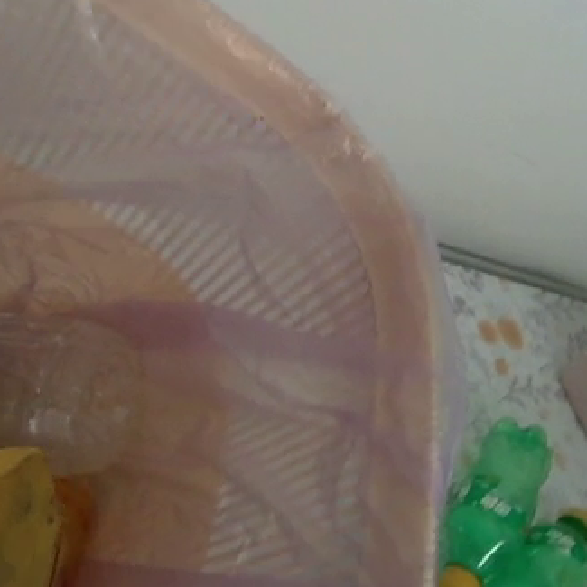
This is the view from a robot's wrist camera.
(1) how far forward along the gripper's axis is the bin at (214, 235) relative to the finger tips
A) 148mm
B) 83mm
C) 46mm
Solution: A) 148mm
(2) how far left-right is the bin at (214, 235) relative to the hand
A) left: 43mm
B) right: 43mm
Solution: A) left: 43mm
